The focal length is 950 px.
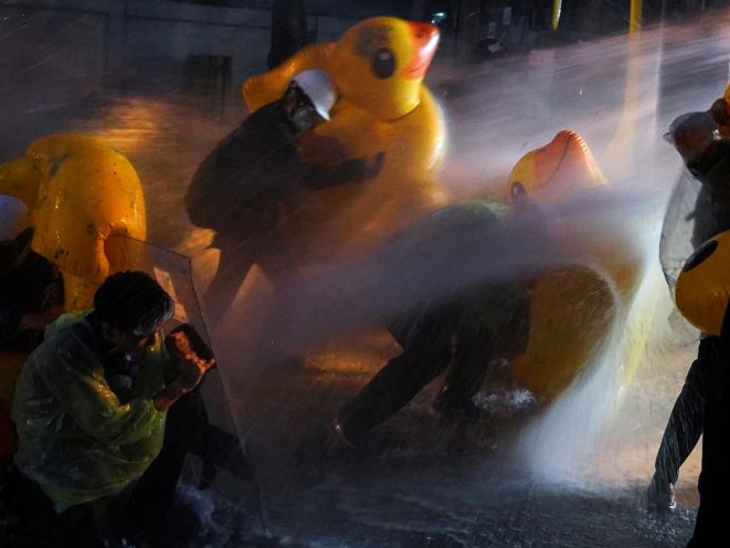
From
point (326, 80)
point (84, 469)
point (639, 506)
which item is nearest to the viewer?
point (84, 469)

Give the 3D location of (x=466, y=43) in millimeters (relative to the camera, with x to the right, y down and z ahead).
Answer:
(994, -2250, 9274)

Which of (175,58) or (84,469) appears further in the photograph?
(175,58)

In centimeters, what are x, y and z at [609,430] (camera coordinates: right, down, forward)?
(134, 86, 519)

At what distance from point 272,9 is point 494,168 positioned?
17.5m

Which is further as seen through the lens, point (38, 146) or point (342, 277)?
point (342, 277)

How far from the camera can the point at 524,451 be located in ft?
15.8

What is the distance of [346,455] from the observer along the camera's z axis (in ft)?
15.5

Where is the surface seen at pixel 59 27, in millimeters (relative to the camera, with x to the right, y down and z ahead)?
(-6239, -5042, 19777)

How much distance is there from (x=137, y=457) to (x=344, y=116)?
9.43 feet

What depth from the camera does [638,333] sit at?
16.8 ft

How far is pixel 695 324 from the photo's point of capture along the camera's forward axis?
11.3 feet

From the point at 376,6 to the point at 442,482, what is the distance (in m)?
23.0

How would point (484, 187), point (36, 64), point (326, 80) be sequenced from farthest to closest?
point (36, 64)
point (484, 187)
point (326, 80)

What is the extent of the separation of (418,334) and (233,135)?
1.80m

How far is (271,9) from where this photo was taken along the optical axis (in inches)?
938

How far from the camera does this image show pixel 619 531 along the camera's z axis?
3935 millimetres

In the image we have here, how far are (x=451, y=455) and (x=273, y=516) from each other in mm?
1105

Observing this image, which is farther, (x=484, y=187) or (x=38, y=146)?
(x=484, y=187)

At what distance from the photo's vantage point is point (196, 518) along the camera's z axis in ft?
12.9

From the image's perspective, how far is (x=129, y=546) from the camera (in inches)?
141

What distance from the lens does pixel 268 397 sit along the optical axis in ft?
18.3

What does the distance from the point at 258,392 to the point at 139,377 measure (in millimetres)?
2166
